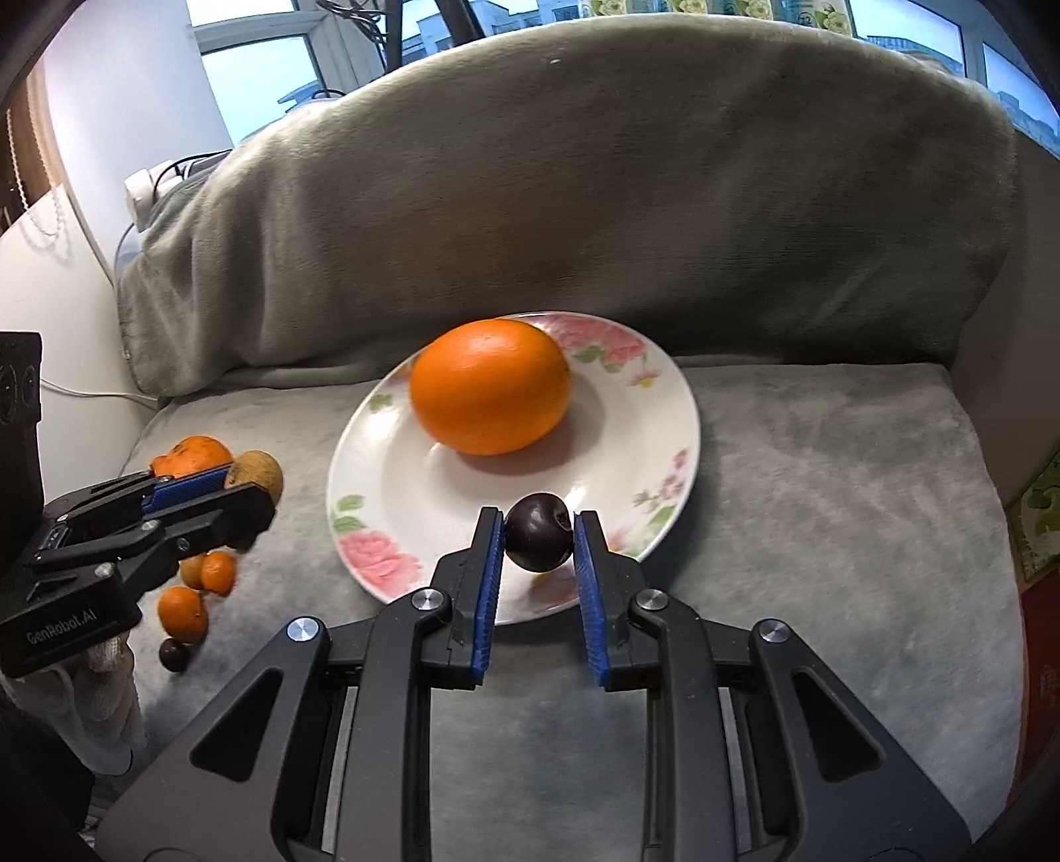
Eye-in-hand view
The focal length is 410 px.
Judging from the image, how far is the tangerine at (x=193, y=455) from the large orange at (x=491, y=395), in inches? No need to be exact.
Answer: Straight line: 9 inches.
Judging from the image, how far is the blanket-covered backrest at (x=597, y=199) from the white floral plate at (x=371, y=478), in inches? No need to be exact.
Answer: Straight line: 7 inches.
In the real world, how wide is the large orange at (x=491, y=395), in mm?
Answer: Just about 75 millimeters.
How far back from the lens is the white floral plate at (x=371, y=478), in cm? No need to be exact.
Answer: 20 centimeters, roughly.
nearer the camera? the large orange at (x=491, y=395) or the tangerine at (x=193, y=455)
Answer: Pretty sure it's the large orange.
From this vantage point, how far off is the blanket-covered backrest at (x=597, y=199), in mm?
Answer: That's 174 millimeters.
